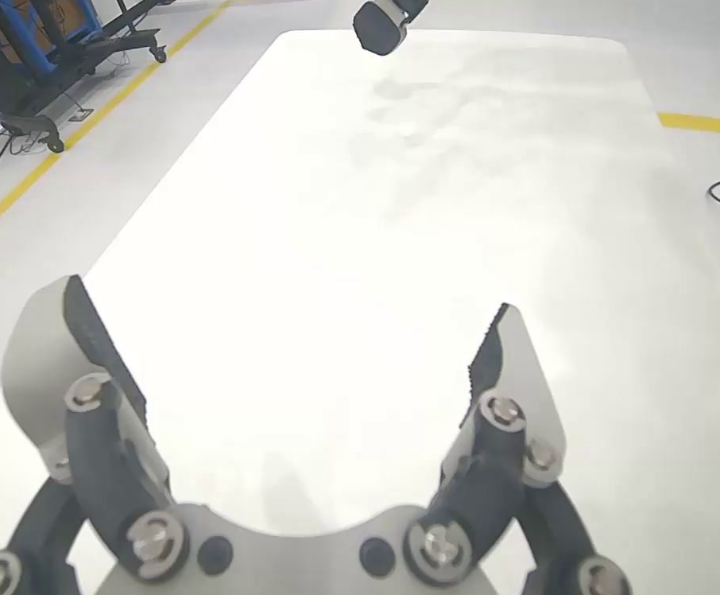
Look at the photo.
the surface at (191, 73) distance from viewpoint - 203 centimetres
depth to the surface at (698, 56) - 175 centimetres
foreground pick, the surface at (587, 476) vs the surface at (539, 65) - The surface at (587, 476)
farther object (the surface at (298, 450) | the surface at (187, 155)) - The surface at (187, 155)
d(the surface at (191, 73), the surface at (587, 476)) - 252 centimetres
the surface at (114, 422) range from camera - 7 centimetres
